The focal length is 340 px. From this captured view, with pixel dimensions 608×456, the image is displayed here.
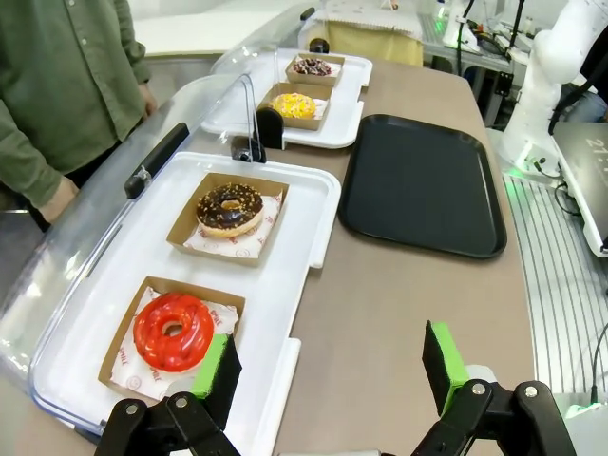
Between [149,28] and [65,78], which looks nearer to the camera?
[65,78]

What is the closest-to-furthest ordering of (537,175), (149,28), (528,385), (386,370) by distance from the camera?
(528,385), (386,370), (537,175), (149,28)

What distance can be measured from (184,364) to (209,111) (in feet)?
0.850

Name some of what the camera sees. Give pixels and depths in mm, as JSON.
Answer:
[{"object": "chocolate donut", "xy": [229, 210], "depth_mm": 448}, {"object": "black tray", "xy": [420, 183], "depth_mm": 555}]

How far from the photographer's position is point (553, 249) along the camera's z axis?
644 mm

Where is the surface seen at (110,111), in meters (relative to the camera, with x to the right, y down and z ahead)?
(-0.400, -0.251, 0.606)

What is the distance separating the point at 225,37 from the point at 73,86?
729 mm

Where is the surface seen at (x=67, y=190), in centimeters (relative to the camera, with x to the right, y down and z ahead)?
(-43.7, -7.9, 53.1)

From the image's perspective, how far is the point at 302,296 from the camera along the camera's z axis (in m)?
0.410

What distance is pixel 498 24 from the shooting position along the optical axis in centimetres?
216.1

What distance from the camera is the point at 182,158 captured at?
1.823 ft

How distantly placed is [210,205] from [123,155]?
17.2 cm

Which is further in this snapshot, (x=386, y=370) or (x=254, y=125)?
(x=254, y=125)

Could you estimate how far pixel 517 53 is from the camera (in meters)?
1.591

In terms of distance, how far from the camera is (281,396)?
0.310 m

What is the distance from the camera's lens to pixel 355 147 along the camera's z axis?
1.978ft

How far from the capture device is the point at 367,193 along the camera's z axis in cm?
53.3

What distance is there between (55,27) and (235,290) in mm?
555
